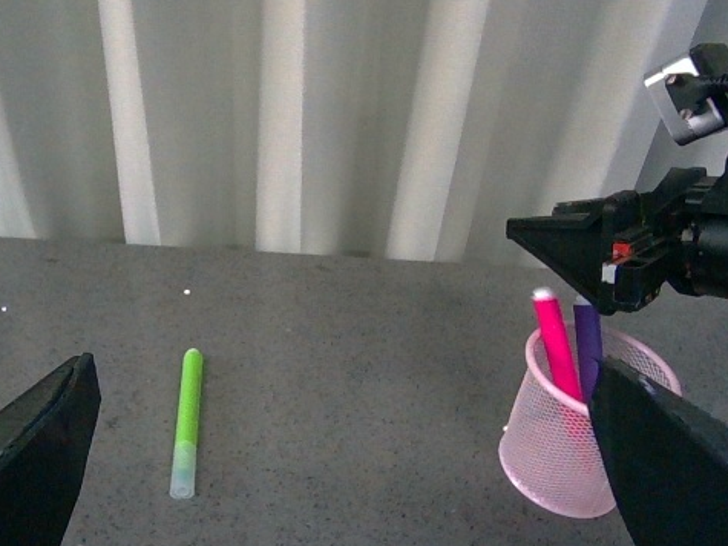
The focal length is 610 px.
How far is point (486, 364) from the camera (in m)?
0.53
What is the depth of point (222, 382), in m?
0.49
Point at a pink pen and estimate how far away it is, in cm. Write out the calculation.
Position in the image: (544, 298)
Edges: (542, 289), (570, 396)
Apparent span = sqrt((570 - 542)^2 + (396 - 289)^2) = 111 px
Actual span: about 6.7 cm
Depth = focal length * actual span / apparent span = 610 * 6.7 / 111 = 36.8 cm
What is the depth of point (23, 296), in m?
0.58
